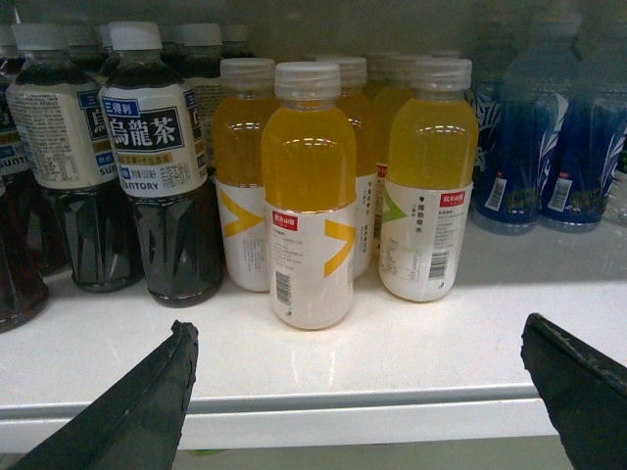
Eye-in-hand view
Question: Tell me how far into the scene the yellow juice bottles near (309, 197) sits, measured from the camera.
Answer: Approximately 244 mm.

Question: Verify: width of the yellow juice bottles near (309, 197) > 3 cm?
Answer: Yep.

